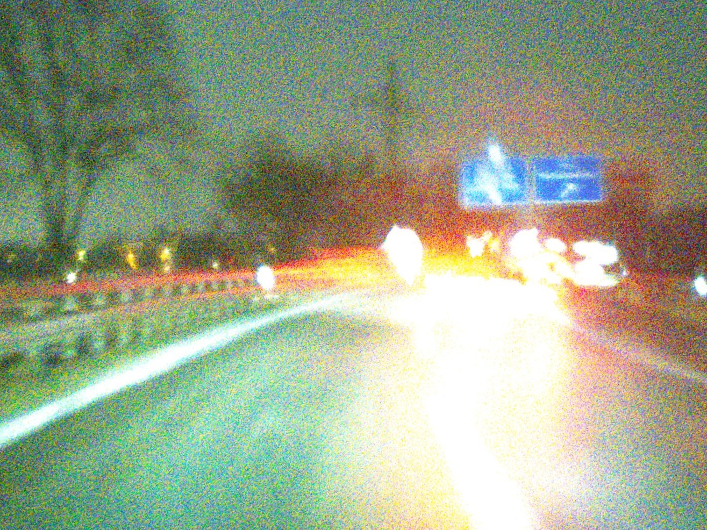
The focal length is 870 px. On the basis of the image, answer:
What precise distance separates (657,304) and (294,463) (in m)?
25.6

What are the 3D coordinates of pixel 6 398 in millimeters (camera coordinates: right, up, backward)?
(-3499, -1283, -8811)

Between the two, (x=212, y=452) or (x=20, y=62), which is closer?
(x=212, y=452)

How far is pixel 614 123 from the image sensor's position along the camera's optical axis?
58196mm

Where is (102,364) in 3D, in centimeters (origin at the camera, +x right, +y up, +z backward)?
(-346, -130, -1205)

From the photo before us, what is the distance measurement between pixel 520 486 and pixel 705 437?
2620mm

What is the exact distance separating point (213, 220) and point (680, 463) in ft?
111

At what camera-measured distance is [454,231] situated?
200 feet

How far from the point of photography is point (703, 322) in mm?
23274

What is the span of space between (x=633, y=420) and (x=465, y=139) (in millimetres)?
53275

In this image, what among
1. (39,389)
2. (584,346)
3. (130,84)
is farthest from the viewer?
(130,84)

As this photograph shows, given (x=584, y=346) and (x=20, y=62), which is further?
(x=20, y=62)

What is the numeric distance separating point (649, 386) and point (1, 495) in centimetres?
815

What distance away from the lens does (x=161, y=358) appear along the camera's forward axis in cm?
1294

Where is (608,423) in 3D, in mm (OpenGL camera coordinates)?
(2461, -1451, -8336)

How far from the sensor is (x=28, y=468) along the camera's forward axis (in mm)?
6348

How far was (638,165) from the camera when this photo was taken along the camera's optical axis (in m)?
58.3

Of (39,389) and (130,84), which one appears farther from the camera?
(130,84)

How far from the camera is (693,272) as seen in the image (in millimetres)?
25008

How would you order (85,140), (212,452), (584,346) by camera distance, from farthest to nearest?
(85,140) > (584,346) > (212,452)

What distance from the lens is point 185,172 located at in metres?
25.1

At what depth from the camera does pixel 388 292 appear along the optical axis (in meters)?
62.0

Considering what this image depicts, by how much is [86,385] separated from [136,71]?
1461 centimetres
